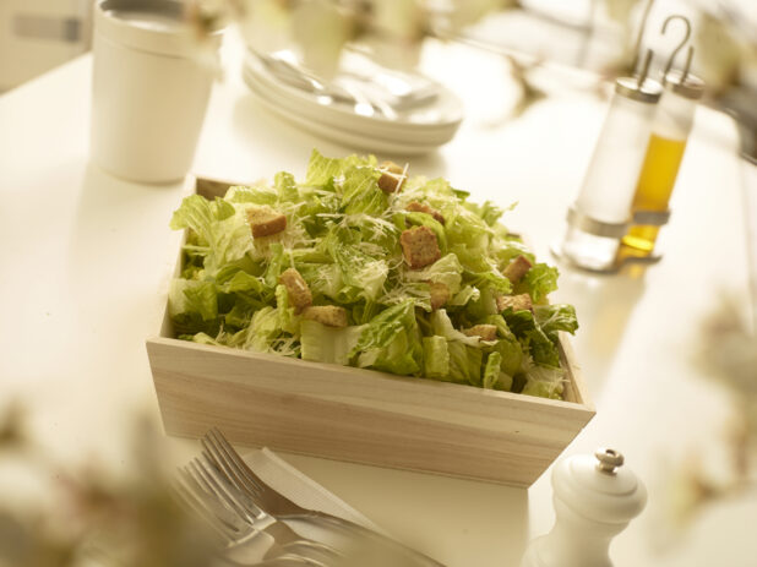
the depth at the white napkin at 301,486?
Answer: 74.4 cm
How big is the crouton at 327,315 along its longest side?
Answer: 2.5 cm
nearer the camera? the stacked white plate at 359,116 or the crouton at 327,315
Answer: the crouton
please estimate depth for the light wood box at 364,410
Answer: 74.8 cm
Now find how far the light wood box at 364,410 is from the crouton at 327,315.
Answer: 5.8 cm
